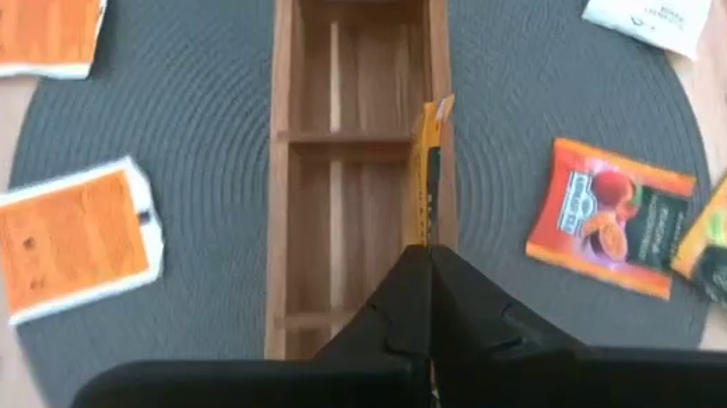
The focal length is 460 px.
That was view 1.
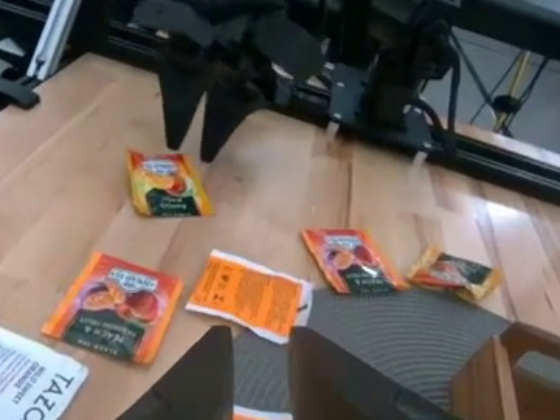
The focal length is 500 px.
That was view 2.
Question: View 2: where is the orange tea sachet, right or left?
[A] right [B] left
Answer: [B]

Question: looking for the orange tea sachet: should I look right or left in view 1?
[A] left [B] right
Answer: [B]

